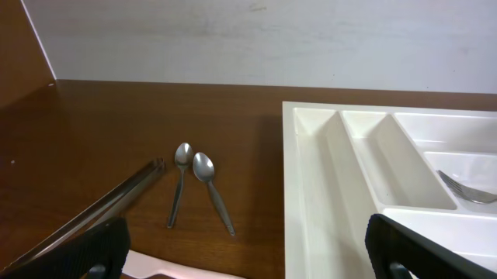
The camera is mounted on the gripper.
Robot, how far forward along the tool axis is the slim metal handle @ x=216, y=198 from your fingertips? around 18.7 centimetres
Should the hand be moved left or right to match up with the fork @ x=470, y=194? right
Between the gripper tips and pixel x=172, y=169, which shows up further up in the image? pixel x=172, y=169
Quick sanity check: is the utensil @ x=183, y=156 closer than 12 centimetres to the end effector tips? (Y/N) N
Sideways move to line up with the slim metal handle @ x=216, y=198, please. 4.2 centimetres left
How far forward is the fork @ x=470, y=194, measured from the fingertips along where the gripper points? around 19.1 centimetres
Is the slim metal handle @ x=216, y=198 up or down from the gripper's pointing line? down
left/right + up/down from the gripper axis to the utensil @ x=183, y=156 9.8 centimetres left, 11.5 centimetres down
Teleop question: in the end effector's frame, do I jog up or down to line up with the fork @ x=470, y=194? down
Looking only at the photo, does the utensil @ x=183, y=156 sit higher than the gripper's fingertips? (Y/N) Y
